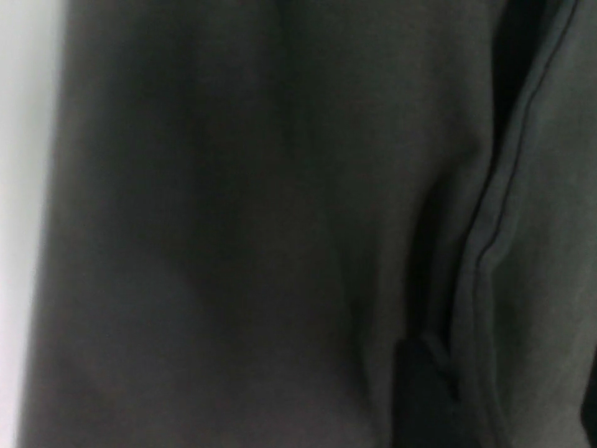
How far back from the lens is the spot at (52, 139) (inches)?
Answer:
5.8
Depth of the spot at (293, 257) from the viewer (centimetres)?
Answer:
16.3
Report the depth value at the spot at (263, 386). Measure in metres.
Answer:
0.161
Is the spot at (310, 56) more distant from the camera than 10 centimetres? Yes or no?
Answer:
yes
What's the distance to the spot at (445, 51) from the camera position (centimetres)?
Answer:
17.2
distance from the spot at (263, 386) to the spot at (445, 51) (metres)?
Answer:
0.113
